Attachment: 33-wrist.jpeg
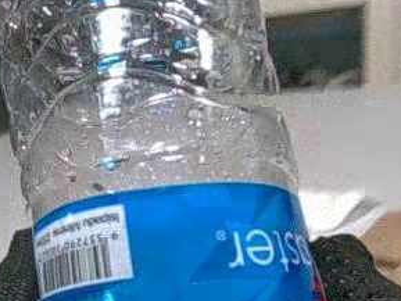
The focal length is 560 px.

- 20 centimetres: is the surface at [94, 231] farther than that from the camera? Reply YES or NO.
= NO.
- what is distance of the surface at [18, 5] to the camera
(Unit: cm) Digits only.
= 8.8
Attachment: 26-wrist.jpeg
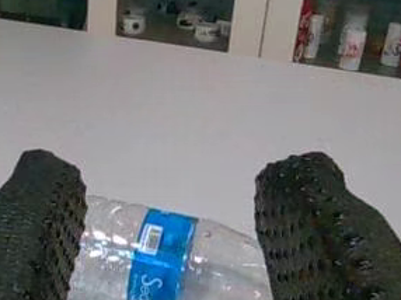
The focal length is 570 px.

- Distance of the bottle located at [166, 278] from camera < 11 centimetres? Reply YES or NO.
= NO.
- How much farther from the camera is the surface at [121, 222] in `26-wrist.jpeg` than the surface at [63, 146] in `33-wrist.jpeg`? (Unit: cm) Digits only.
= 19.9
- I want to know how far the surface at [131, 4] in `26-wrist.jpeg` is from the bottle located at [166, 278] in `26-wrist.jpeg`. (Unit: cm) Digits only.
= 92.8
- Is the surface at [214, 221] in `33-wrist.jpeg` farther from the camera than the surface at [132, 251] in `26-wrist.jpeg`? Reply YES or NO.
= NO.
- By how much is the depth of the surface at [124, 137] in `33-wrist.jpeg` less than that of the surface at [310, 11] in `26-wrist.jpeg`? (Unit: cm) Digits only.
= 98.3
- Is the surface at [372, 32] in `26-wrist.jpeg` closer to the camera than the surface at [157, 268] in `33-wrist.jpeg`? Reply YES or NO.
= NO.
